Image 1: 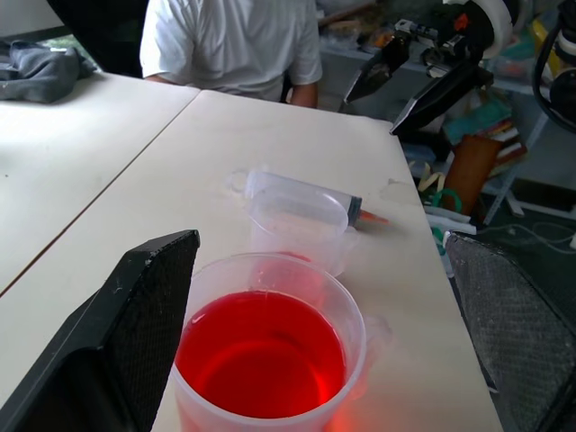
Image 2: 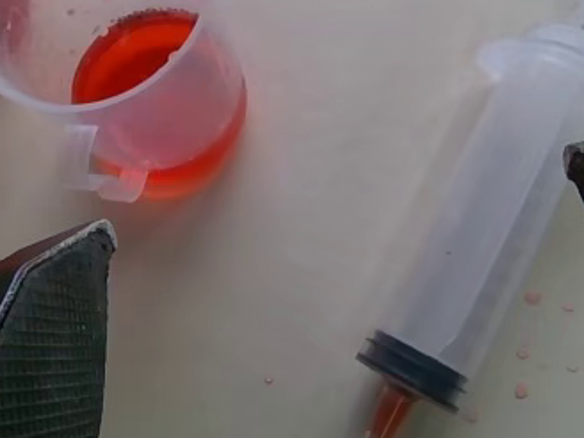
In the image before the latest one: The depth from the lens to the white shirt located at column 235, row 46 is 92cm.
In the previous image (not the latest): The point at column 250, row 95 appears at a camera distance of 101cm.
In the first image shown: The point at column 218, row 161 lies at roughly 47cm from the camera.
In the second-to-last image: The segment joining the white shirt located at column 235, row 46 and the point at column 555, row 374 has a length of 100cm.
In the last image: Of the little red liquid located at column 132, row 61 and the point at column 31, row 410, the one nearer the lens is the point at column 31, row 410.
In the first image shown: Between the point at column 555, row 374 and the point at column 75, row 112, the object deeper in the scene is the point at column 75, row 112.
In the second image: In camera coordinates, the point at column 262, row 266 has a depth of 25cm.
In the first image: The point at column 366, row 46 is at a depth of 140cm.
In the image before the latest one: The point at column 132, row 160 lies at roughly 45cm from the camera.
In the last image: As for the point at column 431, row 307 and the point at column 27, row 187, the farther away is the point at column 27, row 187.
